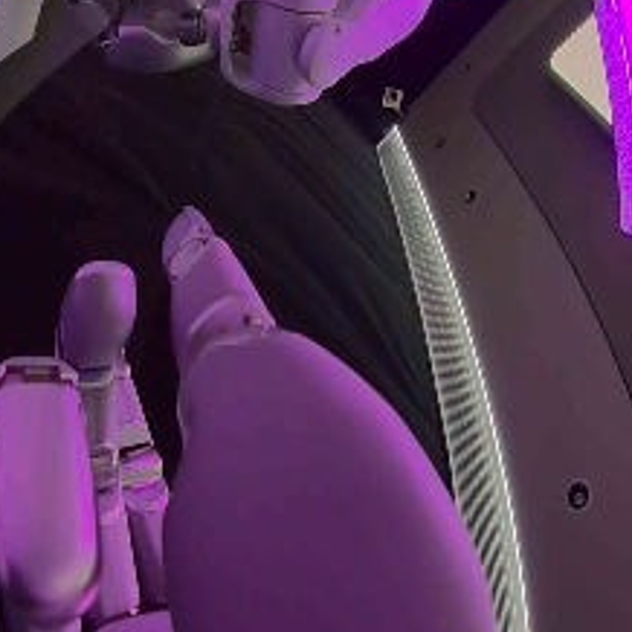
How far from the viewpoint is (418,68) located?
118.27 inches

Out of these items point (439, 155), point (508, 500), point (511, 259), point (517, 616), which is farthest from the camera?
point (439, 155)

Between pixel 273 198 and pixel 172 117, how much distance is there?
40.7 centimetres

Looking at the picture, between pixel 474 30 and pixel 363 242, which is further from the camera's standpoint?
pixel 474 30

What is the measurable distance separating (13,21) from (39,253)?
1.363 ft

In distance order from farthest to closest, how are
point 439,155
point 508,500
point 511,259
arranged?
point 439,155, point 511,259, point 508,500

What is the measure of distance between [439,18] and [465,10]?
0.722 feet

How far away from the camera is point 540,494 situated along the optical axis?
4.088ft

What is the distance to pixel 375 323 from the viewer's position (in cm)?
150.4

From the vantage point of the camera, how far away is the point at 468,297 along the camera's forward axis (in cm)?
191.0

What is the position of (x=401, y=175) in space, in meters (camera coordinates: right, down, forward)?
(0.632, -0.801, 2.800)

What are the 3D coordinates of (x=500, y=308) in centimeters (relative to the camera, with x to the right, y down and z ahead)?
(84.4, -4.2, 174.4)

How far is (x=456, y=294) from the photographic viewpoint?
1.94 meters

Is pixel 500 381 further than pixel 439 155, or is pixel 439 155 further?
pixel 439 155

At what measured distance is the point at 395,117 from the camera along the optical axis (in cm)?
317.8

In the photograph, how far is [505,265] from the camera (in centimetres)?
182.1

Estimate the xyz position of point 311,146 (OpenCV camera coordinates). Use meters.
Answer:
(0.000, -0.681, 1.945)

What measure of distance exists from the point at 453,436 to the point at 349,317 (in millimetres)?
623

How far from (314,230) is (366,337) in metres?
0.37

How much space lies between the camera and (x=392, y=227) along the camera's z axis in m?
2.37

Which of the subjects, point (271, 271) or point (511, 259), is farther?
point (511, 259)

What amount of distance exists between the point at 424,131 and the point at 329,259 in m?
1.86

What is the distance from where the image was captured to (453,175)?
240.1 cm
